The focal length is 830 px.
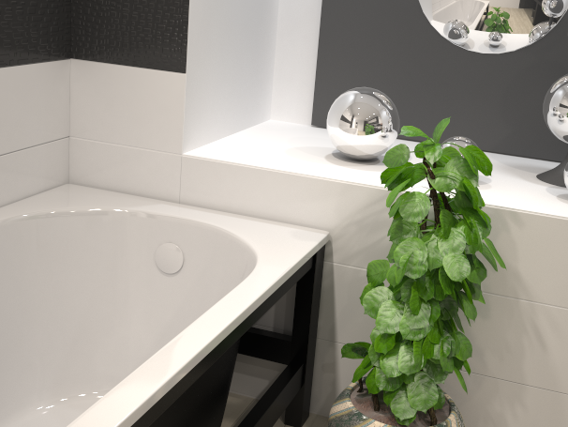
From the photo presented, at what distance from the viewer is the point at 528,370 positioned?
8.62 feet

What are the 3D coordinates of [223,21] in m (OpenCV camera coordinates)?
(-0.22, -0.70, 3.00)

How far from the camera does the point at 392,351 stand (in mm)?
2361

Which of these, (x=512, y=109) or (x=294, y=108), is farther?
(x=294, y=108)

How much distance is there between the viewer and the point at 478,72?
10.7ft

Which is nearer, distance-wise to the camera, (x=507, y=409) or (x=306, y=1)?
(x=507, y=409)

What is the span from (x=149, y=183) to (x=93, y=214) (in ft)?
0.82

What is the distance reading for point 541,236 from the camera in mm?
2509

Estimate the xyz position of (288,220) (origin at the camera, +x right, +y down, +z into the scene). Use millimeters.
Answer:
(15, 21, 2789)

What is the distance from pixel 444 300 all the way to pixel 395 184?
377 millimetres

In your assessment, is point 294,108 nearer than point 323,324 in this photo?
No

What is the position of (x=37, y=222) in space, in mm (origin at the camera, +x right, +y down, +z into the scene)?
(-791, 29, 2693)

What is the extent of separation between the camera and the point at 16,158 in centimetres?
274

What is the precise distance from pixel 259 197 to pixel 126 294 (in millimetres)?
558

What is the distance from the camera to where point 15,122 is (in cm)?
270

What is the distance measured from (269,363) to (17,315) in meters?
0.87

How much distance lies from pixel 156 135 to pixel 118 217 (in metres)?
0.32

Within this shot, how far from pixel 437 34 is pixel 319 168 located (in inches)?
34.1

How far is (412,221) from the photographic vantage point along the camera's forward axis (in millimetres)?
2241

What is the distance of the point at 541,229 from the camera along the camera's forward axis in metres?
2.51

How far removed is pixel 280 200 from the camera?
2779 mm

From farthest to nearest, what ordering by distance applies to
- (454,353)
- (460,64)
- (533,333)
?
(460,64) → (533,333) → (454,353)

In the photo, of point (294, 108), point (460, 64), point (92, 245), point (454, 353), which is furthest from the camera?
point (294, 108)
